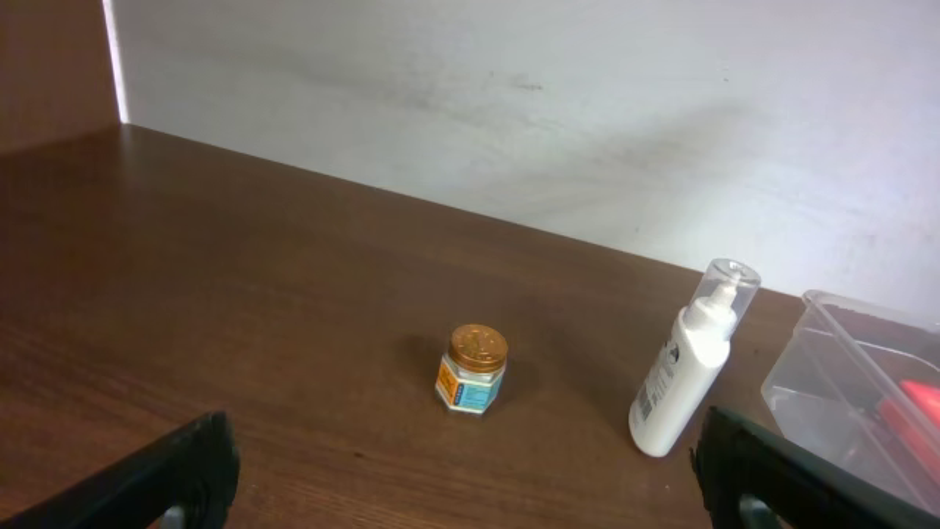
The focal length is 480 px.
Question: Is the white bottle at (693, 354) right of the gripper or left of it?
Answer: Right.

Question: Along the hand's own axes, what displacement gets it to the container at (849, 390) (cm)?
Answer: 24.8 centimetres right, 13.7 centimetres down, 17.2 centimetres forward.

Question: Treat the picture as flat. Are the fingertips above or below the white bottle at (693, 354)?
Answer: Below.

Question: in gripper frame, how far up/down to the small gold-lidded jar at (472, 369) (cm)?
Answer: 12.0 centimetres down.

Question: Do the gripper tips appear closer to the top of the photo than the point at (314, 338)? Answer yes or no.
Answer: No.

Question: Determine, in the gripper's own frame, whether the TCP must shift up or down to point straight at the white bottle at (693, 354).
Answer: Down.

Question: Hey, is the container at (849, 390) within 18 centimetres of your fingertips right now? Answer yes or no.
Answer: No.

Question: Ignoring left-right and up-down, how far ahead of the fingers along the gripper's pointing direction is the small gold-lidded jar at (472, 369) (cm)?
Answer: About 17.2 centimetres.

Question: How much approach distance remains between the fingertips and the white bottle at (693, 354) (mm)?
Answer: About 159 millimetres.

